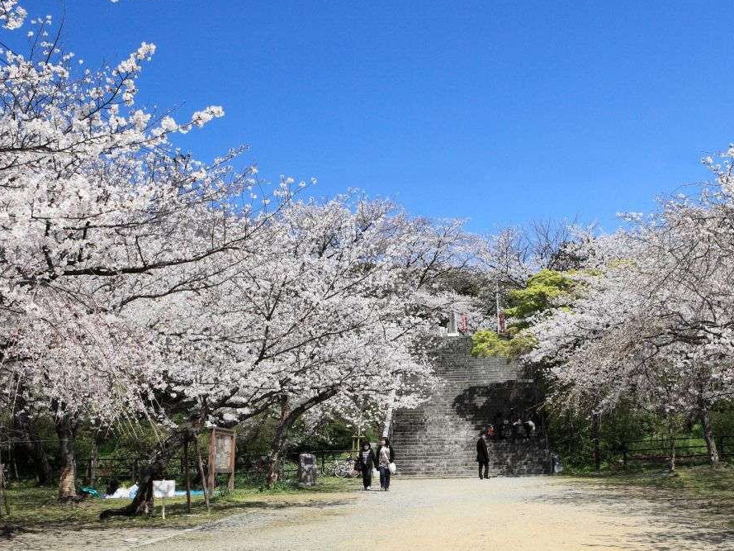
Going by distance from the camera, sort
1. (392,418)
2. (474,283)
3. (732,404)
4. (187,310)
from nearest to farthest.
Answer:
(187,310) → (732,404) → (392,418) → (474,283)

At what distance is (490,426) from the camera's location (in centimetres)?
3143

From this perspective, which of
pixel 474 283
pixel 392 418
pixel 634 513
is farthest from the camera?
pixel 474 283

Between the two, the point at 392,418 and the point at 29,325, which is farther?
the point at 392,418

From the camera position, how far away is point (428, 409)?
33.5 metres

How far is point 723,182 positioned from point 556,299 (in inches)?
765

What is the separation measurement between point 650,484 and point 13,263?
16.9m

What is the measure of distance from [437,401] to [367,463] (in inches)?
450

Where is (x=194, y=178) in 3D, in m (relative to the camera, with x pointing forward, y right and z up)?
(11.36, -2.24, 1.26)

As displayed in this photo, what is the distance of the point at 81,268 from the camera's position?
10.0 m

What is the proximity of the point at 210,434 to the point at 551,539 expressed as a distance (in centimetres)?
883

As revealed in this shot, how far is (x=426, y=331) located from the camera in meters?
37.0

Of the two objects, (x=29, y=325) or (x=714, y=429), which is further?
(x=714, y=429)

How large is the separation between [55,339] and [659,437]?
75.6 ft

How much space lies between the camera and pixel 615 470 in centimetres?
2689

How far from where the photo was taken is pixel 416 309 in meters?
41.1

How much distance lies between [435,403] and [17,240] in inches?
1103

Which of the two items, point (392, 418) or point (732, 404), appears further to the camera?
point (392, 418)

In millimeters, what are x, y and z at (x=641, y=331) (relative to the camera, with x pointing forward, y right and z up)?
(18457, 5789, -1190)

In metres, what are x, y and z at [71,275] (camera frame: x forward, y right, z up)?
(9.74, -3.30, 0.00)

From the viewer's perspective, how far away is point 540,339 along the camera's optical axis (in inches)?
1219

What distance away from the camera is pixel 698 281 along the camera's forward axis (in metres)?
17.5

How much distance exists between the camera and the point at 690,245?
54.7 ft
